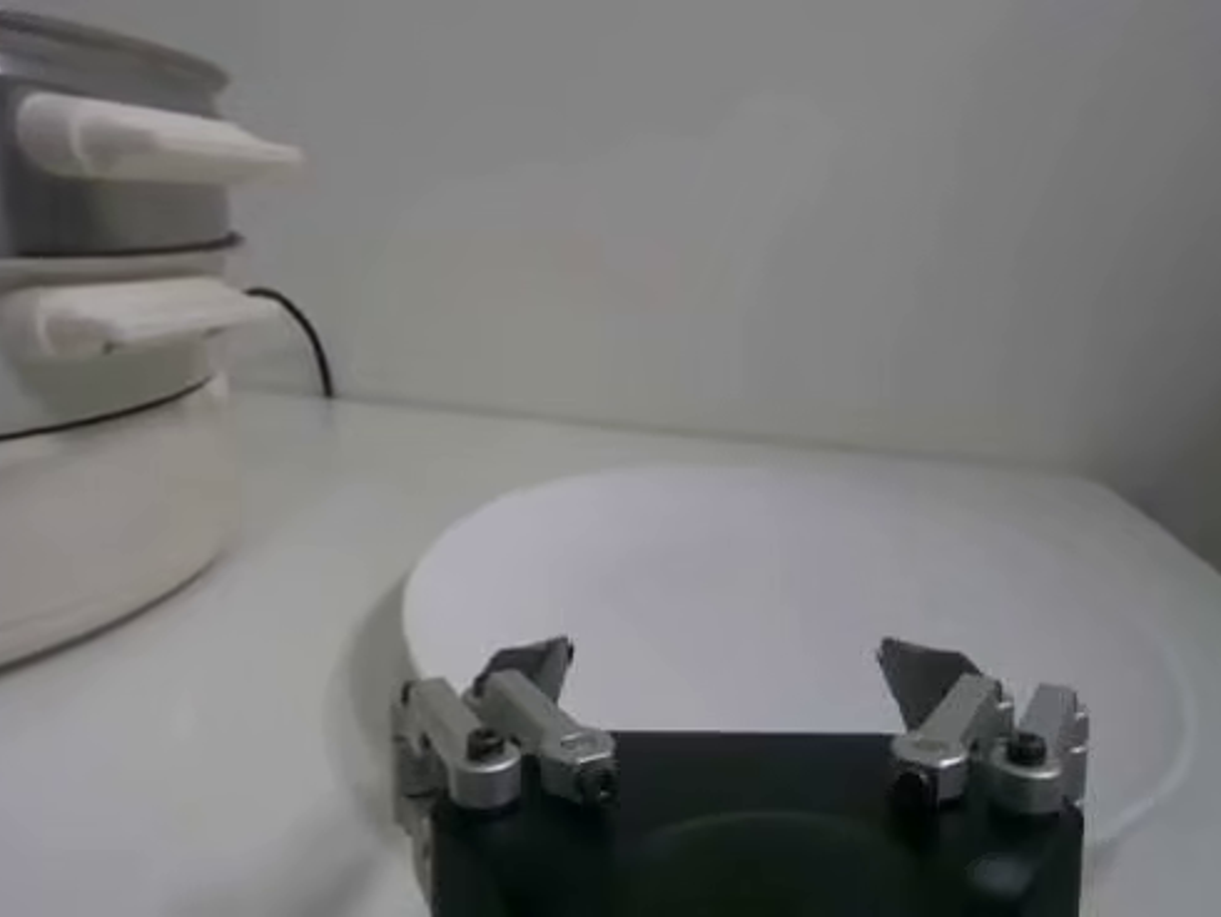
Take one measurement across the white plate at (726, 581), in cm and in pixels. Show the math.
Physical size ≈ 30.7 cm
Opposite edges: (470, 518), (1184, 693)
Apparent size = sqrt((1184 - 470)^2 + (693 - 518)^2) = 735 px
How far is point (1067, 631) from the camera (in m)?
0.361
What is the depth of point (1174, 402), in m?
0.632
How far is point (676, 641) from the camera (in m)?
0.349
